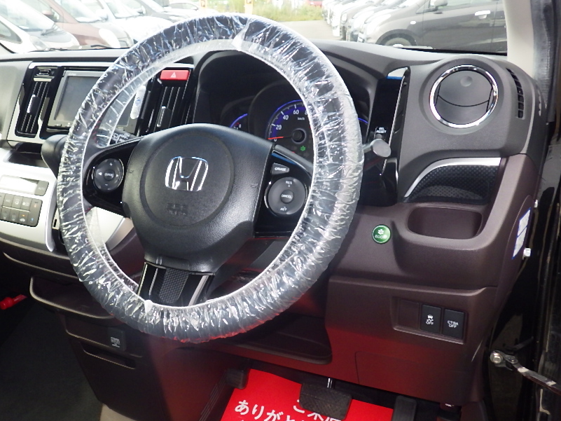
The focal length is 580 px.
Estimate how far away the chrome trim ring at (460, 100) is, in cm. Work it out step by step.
Edges: (430, 96), (497, 96)
Real size ≈ 9.1 cm
Size in the image = 497 - 430 = 67 px
Depth = focal length × real size / size in the image = 580 × 9.1 / 67 = 78.8 cm
